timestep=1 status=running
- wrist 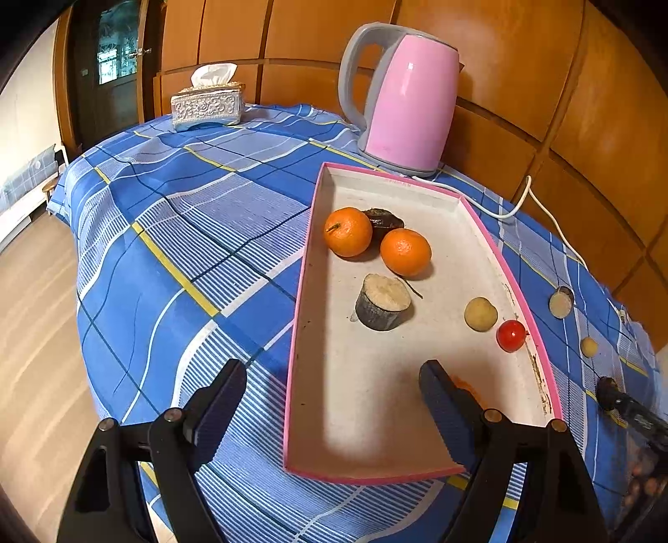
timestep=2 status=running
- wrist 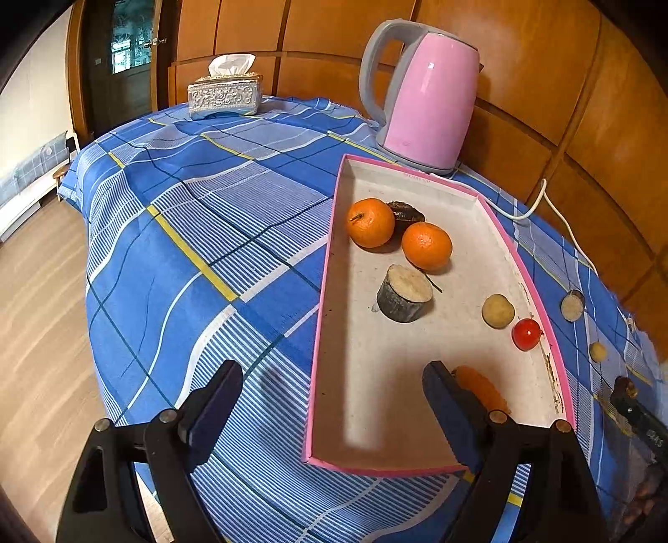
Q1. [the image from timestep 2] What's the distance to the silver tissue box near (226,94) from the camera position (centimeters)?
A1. About 40.0 cm

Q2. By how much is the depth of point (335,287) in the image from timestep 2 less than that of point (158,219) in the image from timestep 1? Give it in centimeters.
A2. 3.2 cm

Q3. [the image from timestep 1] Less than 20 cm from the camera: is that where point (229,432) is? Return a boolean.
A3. True

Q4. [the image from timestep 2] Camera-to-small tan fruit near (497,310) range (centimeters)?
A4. About 16.5 cm

